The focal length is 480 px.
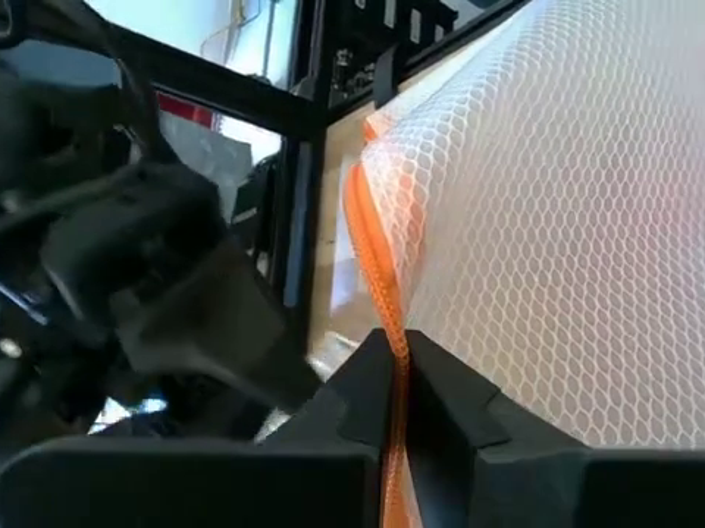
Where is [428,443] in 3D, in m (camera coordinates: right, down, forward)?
(0.012, 0.029, 0.076)

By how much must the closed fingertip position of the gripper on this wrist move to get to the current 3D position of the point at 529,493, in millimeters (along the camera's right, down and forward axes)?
(6, 1, -66)

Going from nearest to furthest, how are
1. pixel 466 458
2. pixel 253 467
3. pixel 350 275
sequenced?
pixel 253 467 < pixel 466 458 < pixel 350 275

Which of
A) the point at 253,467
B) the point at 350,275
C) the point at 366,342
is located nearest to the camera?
the point at 253,467

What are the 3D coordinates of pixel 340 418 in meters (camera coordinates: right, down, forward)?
(-0.002, 0.021, 0.064)

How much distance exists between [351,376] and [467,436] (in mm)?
23

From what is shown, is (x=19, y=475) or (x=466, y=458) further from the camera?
(x=466, y=458)

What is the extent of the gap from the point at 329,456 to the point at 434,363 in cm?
5.1

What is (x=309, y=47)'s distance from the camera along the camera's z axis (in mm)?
546

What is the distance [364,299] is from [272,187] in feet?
0.694

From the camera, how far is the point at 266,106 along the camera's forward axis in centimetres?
47.7

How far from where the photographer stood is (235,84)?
0.455 m

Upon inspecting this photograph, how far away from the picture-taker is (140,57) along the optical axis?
40.4 centimetres

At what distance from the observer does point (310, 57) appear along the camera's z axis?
1.756 ft

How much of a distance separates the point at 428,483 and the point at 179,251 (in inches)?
5.06

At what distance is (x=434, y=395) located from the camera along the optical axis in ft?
0.238

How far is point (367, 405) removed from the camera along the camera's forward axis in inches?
2.66

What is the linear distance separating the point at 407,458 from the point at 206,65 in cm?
43.4

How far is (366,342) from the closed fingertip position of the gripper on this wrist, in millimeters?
17

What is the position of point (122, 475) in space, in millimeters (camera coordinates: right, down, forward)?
(-17, 15, 34)

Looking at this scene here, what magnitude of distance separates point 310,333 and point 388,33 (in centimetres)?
36.5

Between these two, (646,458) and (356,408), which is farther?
(356,408)

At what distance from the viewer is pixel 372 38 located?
21.77 inches

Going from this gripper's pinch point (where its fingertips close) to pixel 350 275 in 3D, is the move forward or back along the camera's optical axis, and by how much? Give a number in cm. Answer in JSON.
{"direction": "forward", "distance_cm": 33.2}

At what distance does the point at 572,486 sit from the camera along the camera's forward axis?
0.120 ft

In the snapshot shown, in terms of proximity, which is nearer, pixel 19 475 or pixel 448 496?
pixel 19 475
